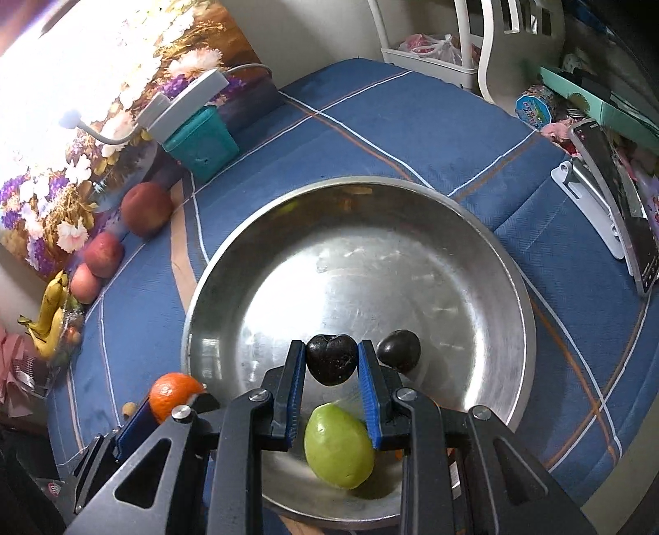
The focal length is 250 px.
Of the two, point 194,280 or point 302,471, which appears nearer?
point 302,471

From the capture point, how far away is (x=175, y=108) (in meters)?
0.201

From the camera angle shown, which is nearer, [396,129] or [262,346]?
[262,346]

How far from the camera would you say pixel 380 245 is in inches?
7.13

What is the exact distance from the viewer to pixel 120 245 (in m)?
0.301

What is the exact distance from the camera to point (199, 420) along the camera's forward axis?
2.70 inches

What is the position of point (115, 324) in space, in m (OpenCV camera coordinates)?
(-0.291, 0.057, 0.252)

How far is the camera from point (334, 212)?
0.186 m

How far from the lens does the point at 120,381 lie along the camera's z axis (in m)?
0.215

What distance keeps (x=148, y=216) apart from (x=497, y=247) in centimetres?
36.4

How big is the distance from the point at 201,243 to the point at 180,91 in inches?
9.48

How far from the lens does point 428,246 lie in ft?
0.542

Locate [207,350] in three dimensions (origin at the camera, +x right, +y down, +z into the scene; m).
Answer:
(-0.092, 0.052, 0.172)

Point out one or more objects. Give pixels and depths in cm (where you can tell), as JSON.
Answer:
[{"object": "stand", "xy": [596, 214]}, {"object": "steel bowl", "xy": [474, 231], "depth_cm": 13.3}, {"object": "green fruit", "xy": [339, 445], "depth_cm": 11.1}]

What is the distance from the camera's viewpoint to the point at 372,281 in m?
0.175

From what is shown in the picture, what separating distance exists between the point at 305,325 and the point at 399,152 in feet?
0.588

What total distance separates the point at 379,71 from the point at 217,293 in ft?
1.348

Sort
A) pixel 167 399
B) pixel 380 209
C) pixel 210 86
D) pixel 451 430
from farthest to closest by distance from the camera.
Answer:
pixel 210 86, pixel 380 209, pixel 167 399, pixel 451 430
